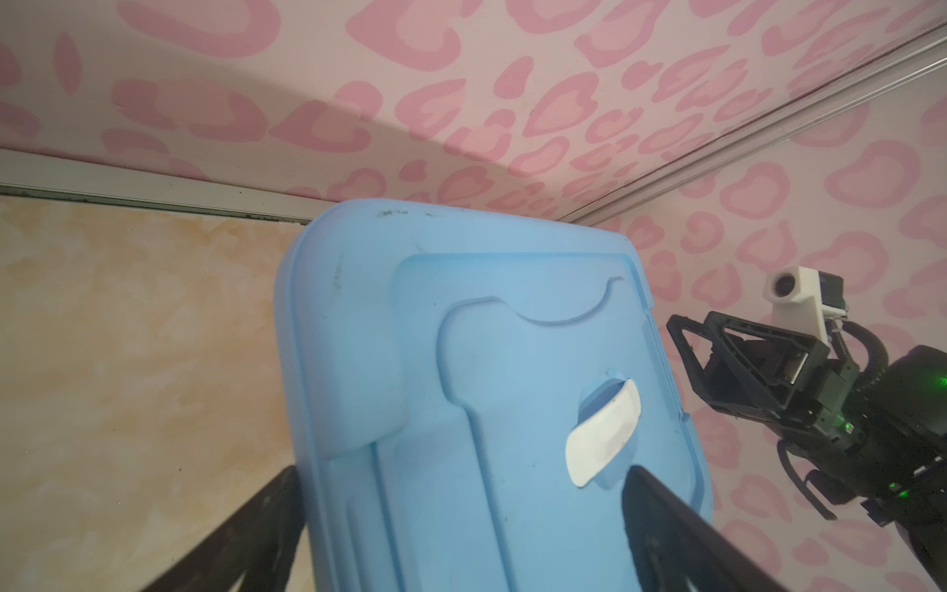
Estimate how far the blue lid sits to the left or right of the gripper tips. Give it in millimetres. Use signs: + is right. 3
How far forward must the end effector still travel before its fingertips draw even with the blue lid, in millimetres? 55
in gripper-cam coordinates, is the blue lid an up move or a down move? up
